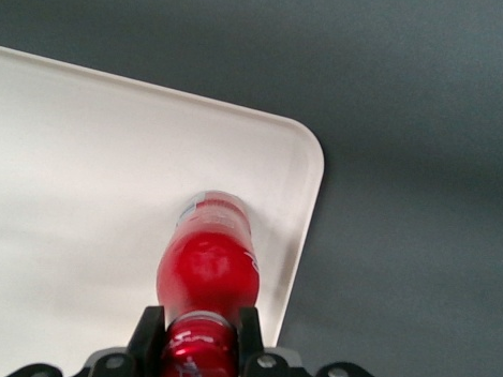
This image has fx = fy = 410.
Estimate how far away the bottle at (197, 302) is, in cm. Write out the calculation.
Real size ≈ 4.1 cm
Edge pixels: (160, 302), (254, 302)
Size in pixels = 254 - 160 = 94 px
Distance = focal length * real size / size in pixels = 410 * 4.1 / 94 = 17.9 cm
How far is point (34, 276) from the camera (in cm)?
32.4
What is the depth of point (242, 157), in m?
0.313
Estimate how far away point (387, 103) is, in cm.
30.8
